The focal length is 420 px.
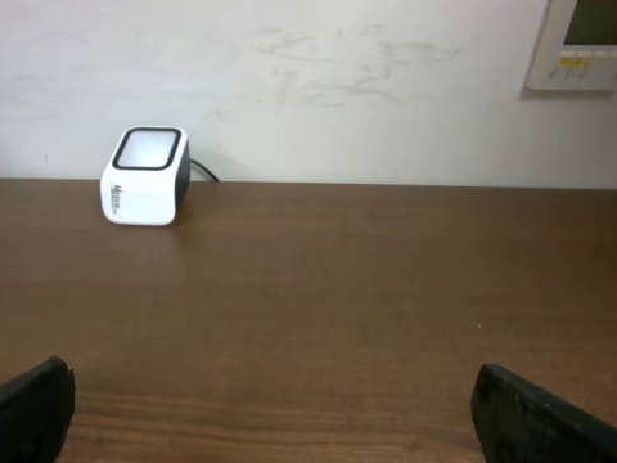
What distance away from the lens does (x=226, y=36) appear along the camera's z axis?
20.94 inches

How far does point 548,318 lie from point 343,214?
0.825 feet

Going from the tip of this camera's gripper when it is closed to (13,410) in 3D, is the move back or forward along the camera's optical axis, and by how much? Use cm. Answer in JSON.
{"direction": "back", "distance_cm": 2.5}

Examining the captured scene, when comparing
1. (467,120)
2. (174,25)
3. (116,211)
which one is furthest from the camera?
(467,120)

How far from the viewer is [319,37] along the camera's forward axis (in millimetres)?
541

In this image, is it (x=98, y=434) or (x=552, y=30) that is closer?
(x=98, y=434)

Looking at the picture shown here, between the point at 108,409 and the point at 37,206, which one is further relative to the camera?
the point at 37,206

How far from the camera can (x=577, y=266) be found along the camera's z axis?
0.47 meters

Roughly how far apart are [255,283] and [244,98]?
0.29 meters

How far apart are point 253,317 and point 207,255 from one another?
115mm

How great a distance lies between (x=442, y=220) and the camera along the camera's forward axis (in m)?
0.55

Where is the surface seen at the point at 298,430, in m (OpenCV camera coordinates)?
(-0.007, 0.129, 0.272)

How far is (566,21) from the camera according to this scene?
0.55m

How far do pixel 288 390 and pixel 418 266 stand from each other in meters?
0.21

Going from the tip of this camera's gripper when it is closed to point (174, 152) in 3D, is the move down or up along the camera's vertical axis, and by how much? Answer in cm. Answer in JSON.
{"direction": "up", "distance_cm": 13.3}

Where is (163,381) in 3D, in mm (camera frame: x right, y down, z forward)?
(-106, 110, 297)

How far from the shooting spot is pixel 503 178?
655 mm

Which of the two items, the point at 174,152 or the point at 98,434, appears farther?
the point at 174,152

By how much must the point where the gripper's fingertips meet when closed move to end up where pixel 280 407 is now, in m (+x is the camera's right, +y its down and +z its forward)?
(-0.011, 0.086, 0.192)

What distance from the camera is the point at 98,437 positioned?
0.25m

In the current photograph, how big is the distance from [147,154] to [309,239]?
0.23 m

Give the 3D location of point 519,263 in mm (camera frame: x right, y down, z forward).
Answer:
(226, 34, 468)

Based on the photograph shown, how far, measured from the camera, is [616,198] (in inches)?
25.11

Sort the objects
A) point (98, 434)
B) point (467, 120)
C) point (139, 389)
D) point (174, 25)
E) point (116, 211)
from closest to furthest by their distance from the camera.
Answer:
point (98, 434) < point (139, 389) < point (116, 211) < point (174, 25) < point (467, 120)

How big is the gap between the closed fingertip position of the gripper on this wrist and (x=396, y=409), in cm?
22.7

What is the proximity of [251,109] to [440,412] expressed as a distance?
0.45 metres

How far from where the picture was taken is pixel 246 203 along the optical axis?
0.56m
